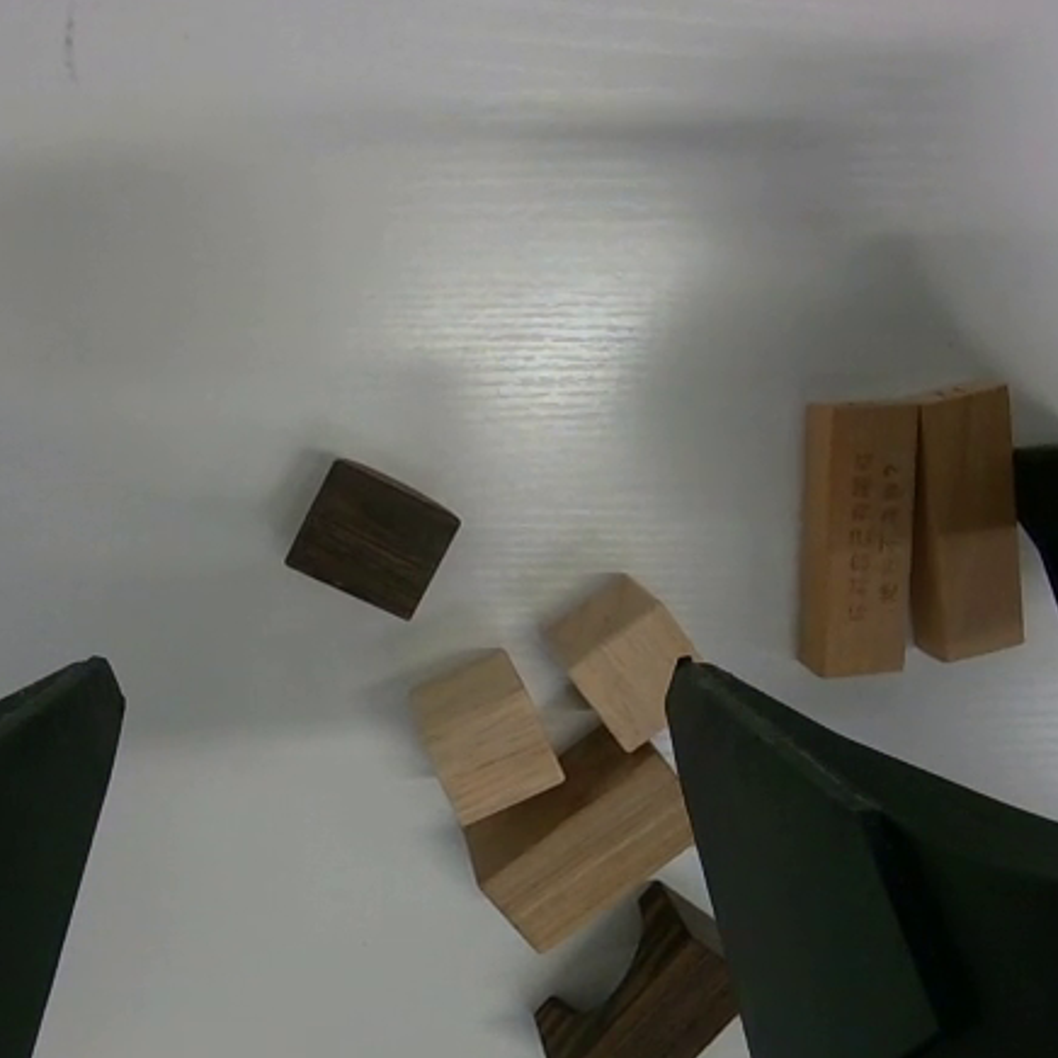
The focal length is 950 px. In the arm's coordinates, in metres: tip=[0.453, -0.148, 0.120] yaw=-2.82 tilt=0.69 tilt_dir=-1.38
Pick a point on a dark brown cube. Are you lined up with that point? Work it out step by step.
Dark brown cube: pixel (377, 537)
Where the gripper would land if lowered vertically: (363, 570)
Error right in the image ~ 0.004 m
Error up in the image ~ 0.008 m
Image right, in the arm's axes = (cos(yaw), sin(yaw)) = (cos(-2.82), sin(-2.82)) = (-0.949, -0.316)
Image up, in the arm's axes = (-sin(yaw), cos(yaw)) = (0.316, -0.949)
Move = error right * image right + error up * image up = 0.004 * (-0.949, -0.316) + 0.008 * (0.316, -0.949) = (-0.001, -0.009) m
New position = tip + move = (0.453, -0.148) + (-0.001, -0.009) = (0.452, -0.157) m
Distance to move = sqrt((-0.001)**2 + (-0.009)**2) = 0.009 m
Lined up (within 0.02 m)? 0.009 < 0.02, so yes
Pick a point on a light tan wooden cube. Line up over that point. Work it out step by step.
Light tan wooden cube: pixel (619, 644)
Where the gripper would land if lowered vertically: (363, 570)
Error right in the image ~ 0.063 m
Error up in the image ~ -0.019 m
Image right, in the arm's axes = (cos(yaw), sin(yaw)) = (cos(-2.82), sin(-2.82)) = (-0.949, -0.316)
Image up, in the arm's axes = (-sin(yaw), cos(yaw)) = (0.316, -0.949)
Move = error right * image right + error up * image up = 0.063 * (-0.949, -0.316) + (-0.019) * (0.316, -0.949) = (-0.066, -0.002) m
New position = tip + move = (0.453, -0.148) + (-0.066, -0.002) = (0.387, -0.150) m
Distance to move = sqrt((-0.066)**2 + (-0.002)**2) = 0.066 m
Lined up to begin with (within 0.02 m)? 0.066 >= 0.02, so no
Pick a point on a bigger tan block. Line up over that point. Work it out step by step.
Bigger tan block: pixel (564, 852)
Where the gripper would land if lowered vertically: (363, 570)
Error right in the image ~ 0.051 m
Error up in the image ~ -0.076 m
Image right, in the arm's axes = (cos(yaw), sin(yaw)) = (cos(-2.82), sin(-2.82)) = (-0.949, -0.316)
Image up, in the arm's axes = (-sin(yaw), cos(yaw)) = (0.316, -0.949)
Move = error right * image right + error up * image up = 0.051 * (-0.949, -0.316) + (-0.076) * (0.316, -0.949) = (-0.072, 0.056) m
New position = tip + move = (0.453, -0.148) + (-0.072, 0.056) = (0.381, -0.092) m
Distance to move = sqrt((-0.072)**2 + 0.056**2) = 0.091 m
Lined up to begin with (within 0.02 m)? 0.091 >= 0.02, so no
